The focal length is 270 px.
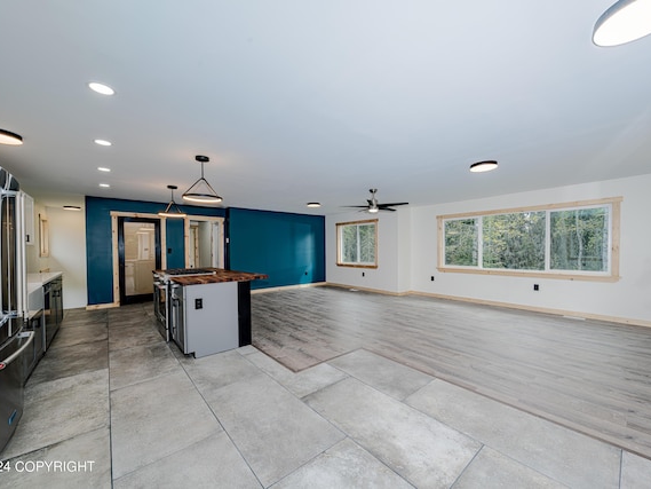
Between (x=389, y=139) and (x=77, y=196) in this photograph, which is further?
(x=77, y=196)

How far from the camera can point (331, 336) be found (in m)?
4.17

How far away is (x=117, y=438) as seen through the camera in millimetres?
2064

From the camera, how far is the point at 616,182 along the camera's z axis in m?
4.59

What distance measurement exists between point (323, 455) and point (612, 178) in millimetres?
6198

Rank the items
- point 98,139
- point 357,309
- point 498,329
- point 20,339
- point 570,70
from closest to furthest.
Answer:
point 570,70, point 20,339, point 98,139, point 498,329, point 357,309

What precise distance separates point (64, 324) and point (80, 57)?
5.28 meters

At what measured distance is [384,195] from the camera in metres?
6.03

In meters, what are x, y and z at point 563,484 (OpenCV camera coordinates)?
(1.36, 1.37, 1.51)

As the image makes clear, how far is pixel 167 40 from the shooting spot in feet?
5.01

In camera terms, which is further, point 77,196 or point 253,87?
point 77,196

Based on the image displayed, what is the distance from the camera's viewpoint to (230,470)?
5.68ft

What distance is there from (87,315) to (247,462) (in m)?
5.80

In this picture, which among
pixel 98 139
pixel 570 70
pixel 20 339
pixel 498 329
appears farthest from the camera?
pixel 498 329

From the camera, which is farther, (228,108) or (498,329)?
(498,329)

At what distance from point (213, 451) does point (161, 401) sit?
948 mm

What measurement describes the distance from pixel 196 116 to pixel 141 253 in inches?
229

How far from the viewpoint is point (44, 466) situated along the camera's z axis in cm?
183

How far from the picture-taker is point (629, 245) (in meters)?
4.46

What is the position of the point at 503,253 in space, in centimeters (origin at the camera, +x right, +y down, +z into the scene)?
(405, 20, 605)

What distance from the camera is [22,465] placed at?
1841 mm

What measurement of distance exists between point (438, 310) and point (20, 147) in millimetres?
6794

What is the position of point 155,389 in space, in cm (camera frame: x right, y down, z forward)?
(-164, 141, 272)
